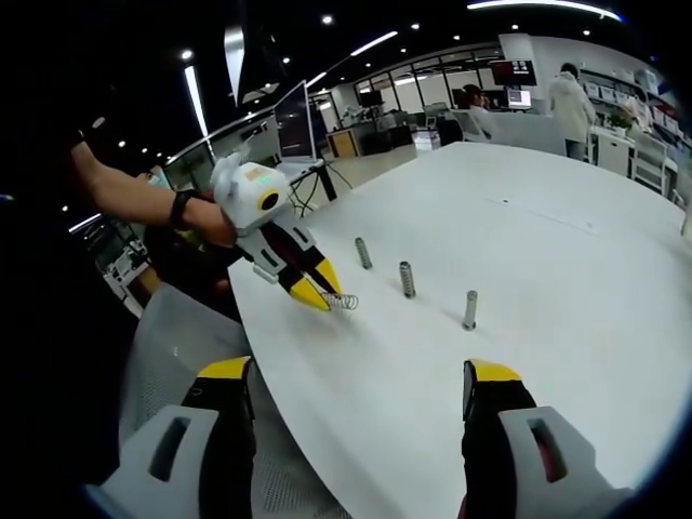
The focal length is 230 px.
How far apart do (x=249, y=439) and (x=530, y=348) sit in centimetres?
27.5

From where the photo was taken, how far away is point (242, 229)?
225mm

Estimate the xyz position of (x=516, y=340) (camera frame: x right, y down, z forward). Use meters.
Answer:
(0.188, 0.088, 0.209)

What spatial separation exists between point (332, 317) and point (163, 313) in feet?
0.870

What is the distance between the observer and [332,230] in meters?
0.560

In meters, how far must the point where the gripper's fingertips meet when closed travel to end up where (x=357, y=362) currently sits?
0.147

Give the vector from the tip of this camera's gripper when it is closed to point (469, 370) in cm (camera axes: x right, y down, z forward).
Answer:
(5.4, -0.8, -2.9)

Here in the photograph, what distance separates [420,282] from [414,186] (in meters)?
0.402

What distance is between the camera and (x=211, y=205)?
0.257 meters

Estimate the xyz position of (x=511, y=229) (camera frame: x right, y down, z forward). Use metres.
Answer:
(0.296, -0.066, 0.356)

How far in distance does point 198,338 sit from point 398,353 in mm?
293

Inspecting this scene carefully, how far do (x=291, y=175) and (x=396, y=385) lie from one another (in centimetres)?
56.5

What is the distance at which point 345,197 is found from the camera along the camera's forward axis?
728 millimetres

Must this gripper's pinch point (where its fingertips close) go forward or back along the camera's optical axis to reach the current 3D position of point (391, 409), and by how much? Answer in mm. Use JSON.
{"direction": "forward", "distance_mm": 77}

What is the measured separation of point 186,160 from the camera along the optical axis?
4341 mm

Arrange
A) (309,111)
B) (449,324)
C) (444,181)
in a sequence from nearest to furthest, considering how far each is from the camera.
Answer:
(449,324)
(309,111)
(444,181)

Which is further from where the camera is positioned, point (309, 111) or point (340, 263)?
point (309, 111)

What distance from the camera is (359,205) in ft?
2.072

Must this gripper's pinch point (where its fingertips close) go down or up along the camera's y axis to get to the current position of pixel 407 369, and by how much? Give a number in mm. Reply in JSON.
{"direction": "down", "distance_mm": 56}

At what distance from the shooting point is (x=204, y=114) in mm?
3664

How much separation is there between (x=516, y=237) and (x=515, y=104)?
127.43 inches

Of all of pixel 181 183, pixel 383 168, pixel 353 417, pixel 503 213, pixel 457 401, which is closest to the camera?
pixel 457 401

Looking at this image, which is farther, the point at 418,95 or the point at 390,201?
the point at 418,95

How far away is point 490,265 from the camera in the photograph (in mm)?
312

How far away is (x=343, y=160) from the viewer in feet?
16.472

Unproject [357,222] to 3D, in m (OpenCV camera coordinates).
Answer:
(0.006, -0.105, 0.556)
